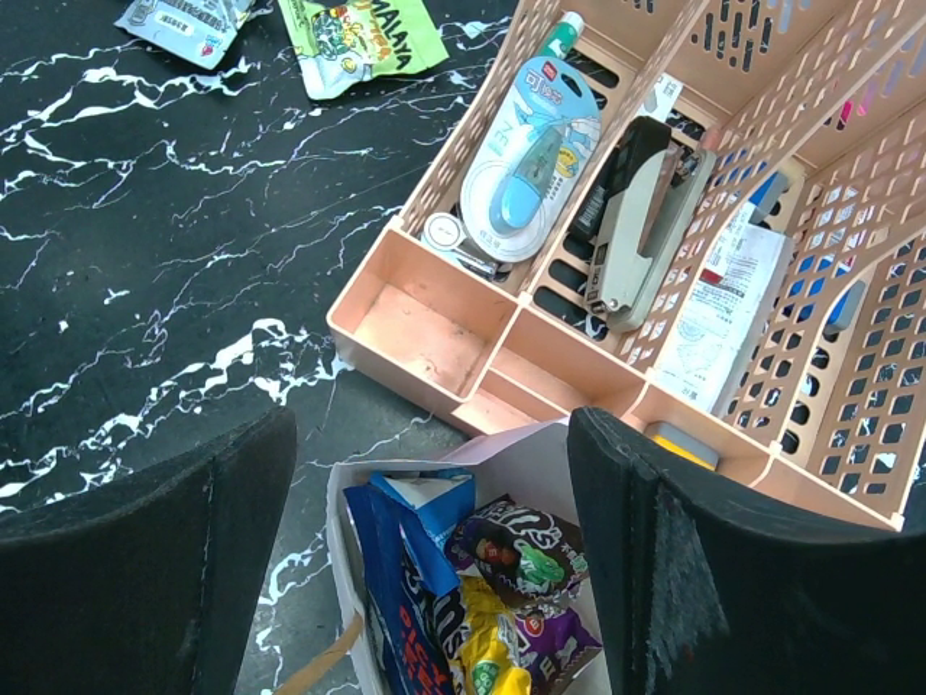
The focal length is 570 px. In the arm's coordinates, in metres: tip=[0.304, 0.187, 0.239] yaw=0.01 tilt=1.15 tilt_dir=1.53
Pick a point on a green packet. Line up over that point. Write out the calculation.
Green packet: pixel (355, 42)
Spot straight below the gripper: (397, 469)
Error right in the image ≈ -0.039 m
Error up in the image ≈ 0.293 m
Image right, in the arm's axes = (cos(yaw), sin(yaw)) = (cos(0.01), sin(0.01)) = (1.000, 0.010)
Image up, in the arm's axes = (-sin(yaw), cos(yaw)) = (-0.010, 1.000)
Move = error right × image right + error up × image up = -0.039 × (1.000, 0.010) + 0.293 × (-0.010, 1.000) = (-0.042, 0.293) m
Target = tip + move = (0.304, 0.187) + (-0.042, 0.293) = (0.262, 0.480) m
Distance to move = √((-0.042)² + 0.293²) = 0.296 m
Lined up before moving (within 0.02 m)? 0.296 ≥ 0.02, so no
